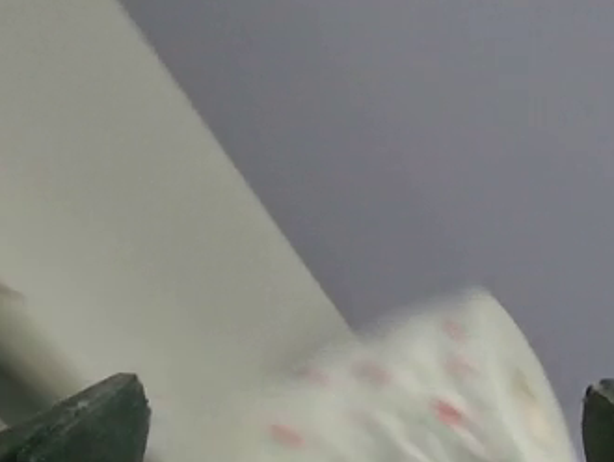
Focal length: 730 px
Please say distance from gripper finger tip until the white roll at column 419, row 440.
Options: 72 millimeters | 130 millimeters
130 millimeters
